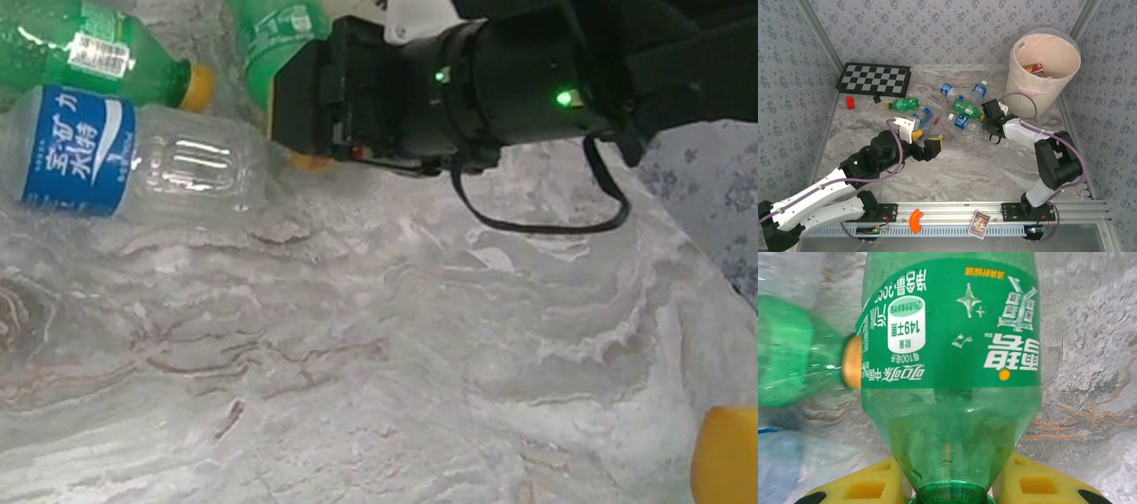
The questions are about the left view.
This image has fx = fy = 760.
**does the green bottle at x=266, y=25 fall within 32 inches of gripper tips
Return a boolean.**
true

